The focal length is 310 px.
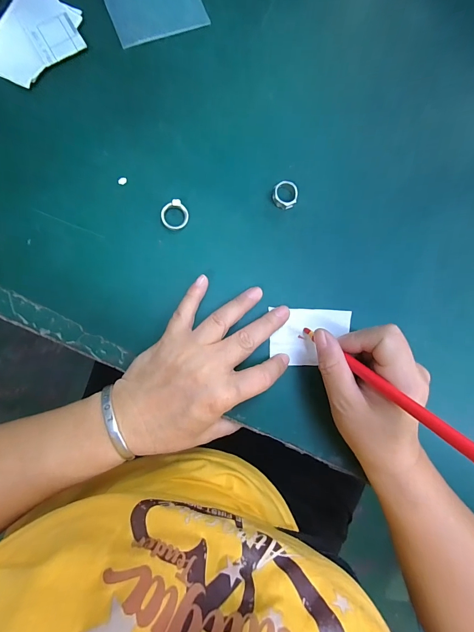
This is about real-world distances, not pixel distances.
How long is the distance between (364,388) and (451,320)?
0.142 metres

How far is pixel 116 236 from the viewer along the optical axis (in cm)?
26.3

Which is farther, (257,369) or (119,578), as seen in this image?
(257,369)

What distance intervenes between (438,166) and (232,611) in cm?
38.6

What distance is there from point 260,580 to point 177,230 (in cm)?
25.5

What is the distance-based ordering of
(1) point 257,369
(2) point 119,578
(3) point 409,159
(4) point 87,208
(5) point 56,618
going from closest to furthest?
(5) point 56,618, (2) point 119,578, (1) point 257,369, (4) point 87,208, (3) point 409,159

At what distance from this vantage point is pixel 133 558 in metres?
0.163

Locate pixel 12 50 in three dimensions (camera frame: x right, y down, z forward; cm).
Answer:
(-18.0, -21.3, 25.1)

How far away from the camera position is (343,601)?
19.1 cm

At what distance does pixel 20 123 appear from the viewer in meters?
0.254

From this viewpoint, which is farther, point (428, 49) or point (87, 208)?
point (428, 49)

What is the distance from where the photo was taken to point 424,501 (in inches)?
8.89

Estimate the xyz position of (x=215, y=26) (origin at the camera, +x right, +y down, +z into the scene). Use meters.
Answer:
(-0.019, -0.253, 0.272)

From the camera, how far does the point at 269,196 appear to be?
0.278 m

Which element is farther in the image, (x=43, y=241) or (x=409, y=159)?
(x=409, y=159)

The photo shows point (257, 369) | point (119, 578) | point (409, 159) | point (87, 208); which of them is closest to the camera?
point (119, 578)

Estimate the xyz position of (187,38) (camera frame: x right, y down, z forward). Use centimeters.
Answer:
(-4.2, -24.0, 27.0)

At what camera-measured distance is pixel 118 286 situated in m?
0.264

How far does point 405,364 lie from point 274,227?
15.4 cm

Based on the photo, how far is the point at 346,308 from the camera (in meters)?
0.281

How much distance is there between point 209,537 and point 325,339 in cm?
15.4

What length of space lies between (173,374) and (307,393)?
12.4 centimetres

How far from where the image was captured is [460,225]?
0.308 metres
